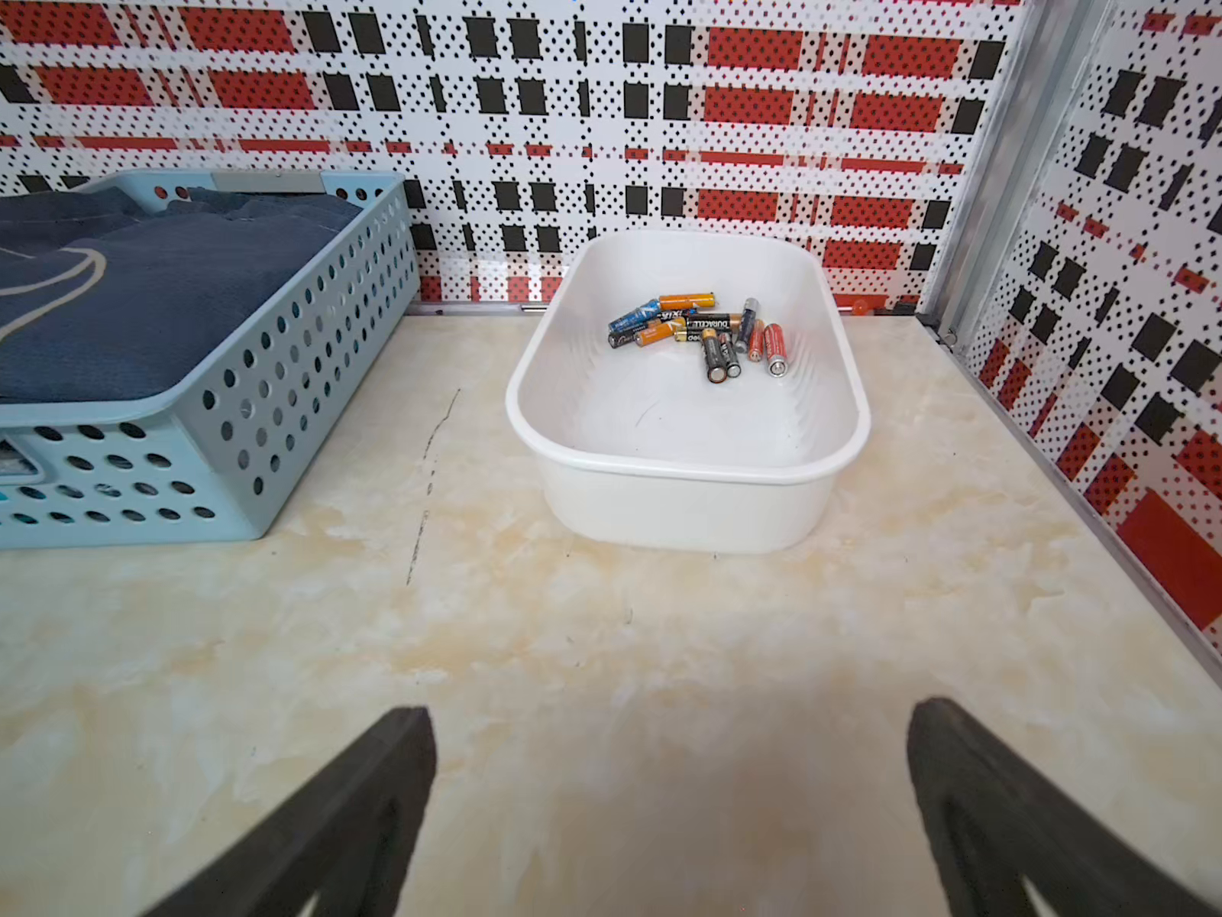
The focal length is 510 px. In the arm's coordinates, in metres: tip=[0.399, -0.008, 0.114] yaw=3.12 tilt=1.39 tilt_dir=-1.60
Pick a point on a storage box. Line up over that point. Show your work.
Storage box: pixel (626, 469)
Where the gripper would land: (661, 912)
Error right in the image ≈ -0.016 m
Error up in the image ≈ 0.119 m
Image right, in the arm's axes = (cos(yaw), sin(yaw)) = (cos(3.12), sin(3.12)) = (-1.000, 0.022)
Image up, in the arm's axes = (-sin(yaw), cos(yaw)) = (-0.022, -1.000)
Move = error right · image right + error up · image up = -0.016 · (-1.000, 0.022) + 0.119 · (-0.022, -1.000) = (0.013, -0.119) m
Goal = tip + move = (0.399, -0.008) + (0.013, -0.119) = (0.412, -0.127) m
Length of the move = √(0.013² + (-0.119)²) = 0.120 m
Already lined up (within 0.02 m)? 0.120 ≥ 0.02, so no
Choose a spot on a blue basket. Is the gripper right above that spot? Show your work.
Blue basket: pixel (179, 466)
Where the gripper would land: (661, 912)
Error right in the image ≈ -0.204 m
Error up in the image ≈ 0.122 m
Image right, in the arm's axes = (cos(yaw), sin(yaw)) = (cos(3.12), sin(3.12)) = (-1.000, 0.022)
Image up, in the arm's axes = (-sin(yaw), cos(yaw)) = (-0.022, -1.000)
Move = error right · image right + error up · image up = -0.204 · (-1.000, 0.022) + 0.122 · (-0.022, -1.000) = (0.201, -0.126) m
Goal = tip + move = (0.399, -0.008) + (0.201, -0.126) = (0.600, -0.134) m
Length of the move = √(0.201² + (-0.126)²) = 0.237 m
Lined up (within 0.02 m)? 0.237 ≥ 0.02, so no
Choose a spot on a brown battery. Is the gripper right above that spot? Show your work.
Brown battery: pixel (774, 345)
Where the gripper would land: (661, 912)
Error right in the image ≈ 0.081 m
Error up in the image ≈ 0.302 m
Image right, in the arm's axes = (cos(yaw), sin(yaw)) = (cos(3.12), sin(3.12)) = (-1.000, 0.022)
Image up, in the arm's axes = (-sin(yaw), cos(yaw)) = (-0.022, -1.000)
Move = error right · image right + error up · image up = 0.081 · (-1.000, 0.022) + 0.302 · (-0.022, -1.000) = (-0.088, -0.300) m
Goal = tip + move = (0.399, -0.008) + (-0.088, -0.300) = (0.311, -0.308) m
Length of the move = √((-0.088)² + (-0.300)²) = 0.313 m
Lined up (within 0.02 m)? 0.313 ≥ 0.02, so no
